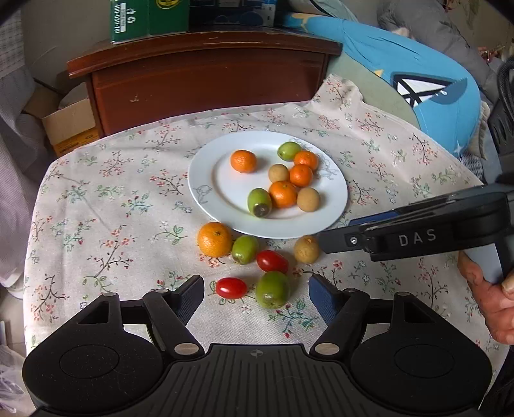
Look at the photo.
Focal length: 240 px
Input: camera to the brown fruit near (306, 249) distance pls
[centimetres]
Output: 22.3
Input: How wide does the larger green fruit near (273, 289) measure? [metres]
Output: 0.029
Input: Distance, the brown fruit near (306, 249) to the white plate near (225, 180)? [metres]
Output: 0.139
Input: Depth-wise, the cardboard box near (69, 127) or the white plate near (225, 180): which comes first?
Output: white plate
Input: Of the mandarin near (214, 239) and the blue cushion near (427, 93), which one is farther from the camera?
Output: blue cushion
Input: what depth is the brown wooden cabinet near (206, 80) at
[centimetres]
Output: 34.6
